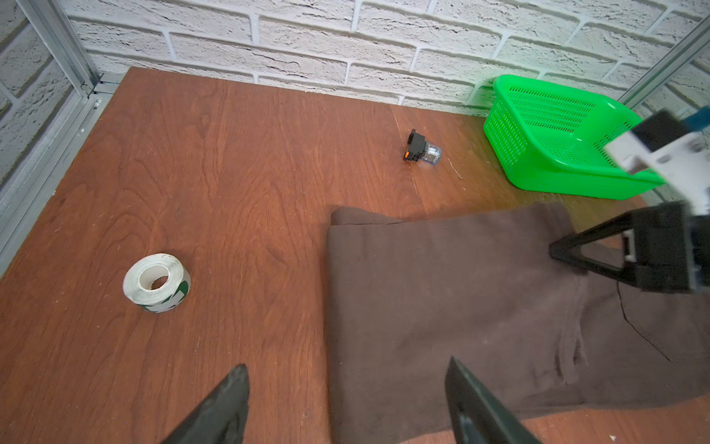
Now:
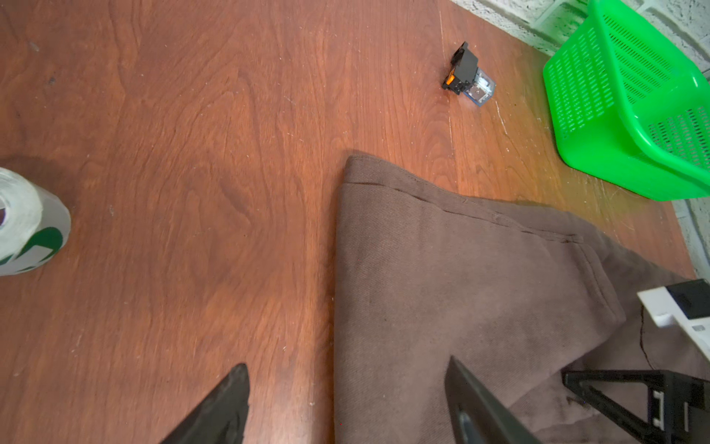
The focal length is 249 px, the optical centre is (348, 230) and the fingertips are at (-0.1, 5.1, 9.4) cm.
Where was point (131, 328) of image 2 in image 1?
[224, 335]
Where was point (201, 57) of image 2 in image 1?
[249, 180]
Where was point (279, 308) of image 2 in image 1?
[309, 317]
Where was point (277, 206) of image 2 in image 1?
[301, 254]
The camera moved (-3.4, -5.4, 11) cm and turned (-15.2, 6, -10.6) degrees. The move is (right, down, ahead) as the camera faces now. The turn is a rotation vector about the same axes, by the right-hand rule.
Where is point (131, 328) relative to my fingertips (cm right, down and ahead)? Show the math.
Match in image 1: (224, 335)
Lens distortion: small
Without the rotation = (224, 335) rotated by (15.2, -6, 10.6) degrees = (187, 242)
Shift in y = 242 - 328 = -86 px
Pixels from centre = 242 - 230 = 12 px
Depth = (focal length * move down - pixels from centre * move ahead) / shift = (249 * (-5.4) - 12 * 11) / (-86) = (-1344.6 - 132) / (-86) = -1476.6 / (-86) = 17.2 cm
Right of the camera: about -15.0 cm
Down from the camera: about 6.3 cm
From the fingertips = (right, down, depth) - fingertips = (-15.0, 6.3, 17.2) - (-0.1, 5.1, 9.4) = (-14.9, 1.2, 7.8) cm
Is that point where the fingertips would close? no
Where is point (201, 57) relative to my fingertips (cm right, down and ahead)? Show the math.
Match in image 1: (249, 180)
Lens distortion: small
Without the rotation = (249, 180) rotated by (15.2, -6, 10.6) degrees = (224, 77)
Shift in x = 224 - 201 = 23 px
Pixels from centre = 224 - 348 = -124 px
Depth = (focal length * move right - pixels from centre * move ahead) / shift = (249 * (-3.4) - (-124) * 11) / 23 = (-846.6 - (-1364)) / 23 = 517.4 / 23 = 22.5 cm
Right of the camera: about -13.3 cm
Down from the camera: about -14.6 cm
From the fingertips = (right, down, depth) - fingertips = (-13.3, -14.6, 22.5) - (-0.1, 5.1, 9.4) = (-13.2, -19.7, 13.1) cm
Is that point where the fingertips would close? no
